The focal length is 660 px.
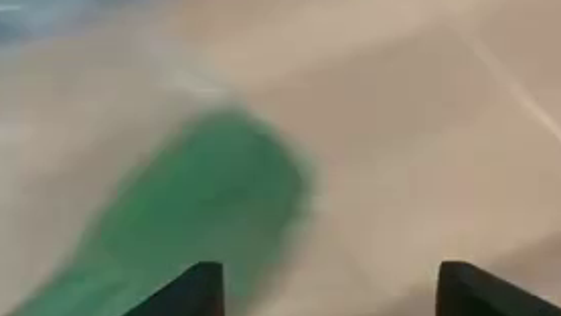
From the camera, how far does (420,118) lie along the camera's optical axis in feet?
0.752

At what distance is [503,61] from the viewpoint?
0.238m

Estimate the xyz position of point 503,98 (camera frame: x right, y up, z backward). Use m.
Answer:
(0.077, 0.021, -0.232)

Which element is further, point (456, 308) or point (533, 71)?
point (533, 71)

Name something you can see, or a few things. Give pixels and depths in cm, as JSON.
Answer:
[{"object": "green bandage", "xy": [148, 244], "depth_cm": 21.2}]

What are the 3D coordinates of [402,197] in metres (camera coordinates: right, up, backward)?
(0.040, -0.013, -0.218)

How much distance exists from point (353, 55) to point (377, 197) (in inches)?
2.17

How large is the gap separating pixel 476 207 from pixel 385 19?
0.078 metres

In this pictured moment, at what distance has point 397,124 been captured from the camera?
8.99 inches

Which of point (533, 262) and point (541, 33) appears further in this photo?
point (541, 33)

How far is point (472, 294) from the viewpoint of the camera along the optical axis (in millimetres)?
89

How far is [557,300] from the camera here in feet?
0.668

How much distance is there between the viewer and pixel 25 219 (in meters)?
0.217

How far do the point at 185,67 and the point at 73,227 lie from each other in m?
0.070

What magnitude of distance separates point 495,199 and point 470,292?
134 mm

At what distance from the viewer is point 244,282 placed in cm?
20.7

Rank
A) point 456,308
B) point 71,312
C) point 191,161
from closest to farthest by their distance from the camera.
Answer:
point 456,308
point 71,312
point 191,161

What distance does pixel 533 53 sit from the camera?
0.784ft
